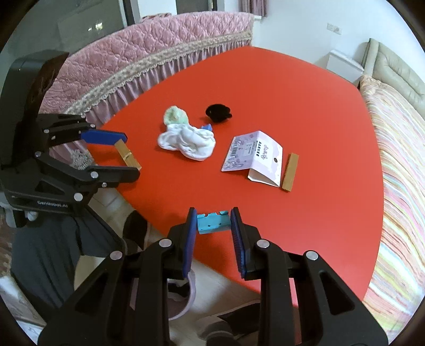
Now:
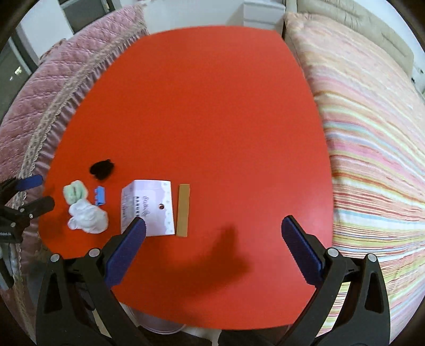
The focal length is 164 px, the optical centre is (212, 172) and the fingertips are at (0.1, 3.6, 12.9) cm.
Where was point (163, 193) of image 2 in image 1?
[278, 152]
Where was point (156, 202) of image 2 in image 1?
[272, 154]
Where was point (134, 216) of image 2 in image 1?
[254, 154]
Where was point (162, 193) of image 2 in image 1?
[277, 151]
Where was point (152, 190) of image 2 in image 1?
[271, 145]
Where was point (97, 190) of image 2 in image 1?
[205, 127]
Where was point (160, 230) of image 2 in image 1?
[271, 176]
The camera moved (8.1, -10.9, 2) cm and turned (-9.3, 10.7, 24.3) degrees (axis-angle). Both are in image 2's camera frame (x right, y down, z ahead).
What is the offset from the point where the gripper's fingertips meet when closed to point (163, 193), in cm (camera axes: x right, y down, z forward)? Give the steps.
Same point in image 1: (278, 152)
Lens distortion: small
Without the rotation = (278, 152) rotated by (9.3, -10.7, -24.3) degrees = (228, 107)
Parallax in y = 107 - 193 = -86 px
Pixels from centre = 107 - 172 = -65 px
Depth = (focal length × move down - pixels from centre × move ahead) / parallax = (164 × (-10.9) - (-65) × 2) / (-86) = (-1787.6 - (-130)) / (-86) = -1657.6 / (-86) = 19.3 cm
Right of the camera = (x - centre x) × depth / focal length = (163 - 212) × 19.3 / 164 = -5.8 cm
Down from the camera = (y - centre y) × depth / focal length = (193 - 172) × 19.3 / 164 = 2.5 cm
From the fingertips = (right, down, depth) - fingertips = (-5.8, 2.5, 19.3) - (0.1, 3.6, 12.9) = (-5.9, -1.1, 6.4) cm
Between the fingers? no
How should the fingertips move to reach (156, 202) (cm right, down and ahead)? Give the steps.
Same point in image 1: (272, 154)
Lens distortion: small
Without the rotation = (272, 154) rotated by (9.3, -10.7, -24.3) degrees = (224, 111)
Parallax in y = 111 - 202 = -91 px
Pixels from centre = 111 - 172 = -61 px
Depth = (focal length × move down - pixels from centre × move ahead) / parallax = (164 × (-10.9) - (-61) × 2) / (-91) = (-1787.6 - (-122)) / (-91) = -1665.6 / (-91) = 18.3 cm
Right of the camera ≈ -6.7 cm
Down from the camera ≈ 3.5 cm
From the fingertips = (right, down, depth) - fingertips = (-6.7, 3.5, 18.3) - (0.1, 3.6, 12.9) = (-6.8, -0.1, 5.4) cm
Between the fingers? no
